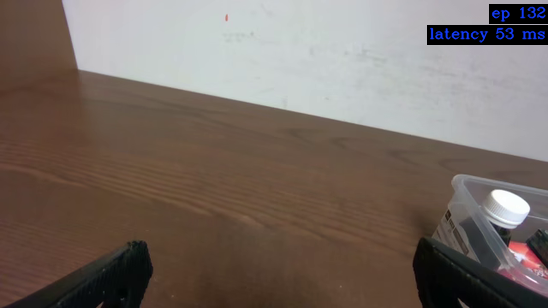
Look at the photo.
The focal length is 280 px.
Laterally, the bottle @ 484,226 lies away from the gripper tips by eighteen centimetres to the right.
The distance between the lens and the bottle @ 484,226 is twenty-three centimetres.
